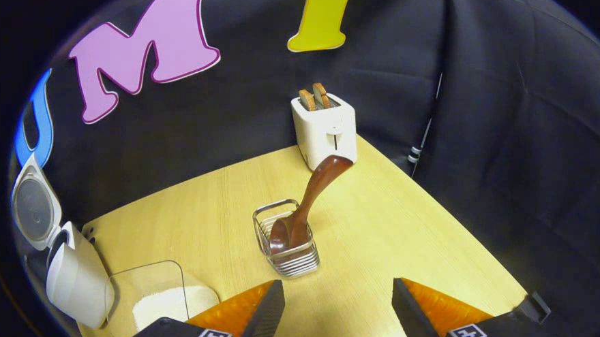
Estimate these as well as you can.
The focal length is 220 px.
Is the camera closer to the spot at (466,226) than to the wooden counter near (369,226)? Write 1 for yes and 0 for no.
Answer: 0
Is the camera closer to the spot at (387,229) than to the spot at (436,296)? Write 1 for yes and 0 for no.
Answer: 0
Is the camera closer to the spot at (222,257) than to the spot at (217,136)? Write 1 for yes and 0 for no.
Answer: 1
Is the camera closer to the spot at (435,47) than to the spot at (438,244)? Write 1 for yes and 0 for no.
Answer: 0
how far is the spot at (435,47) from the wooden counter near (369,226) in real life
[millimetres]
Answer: 655 millimeters.
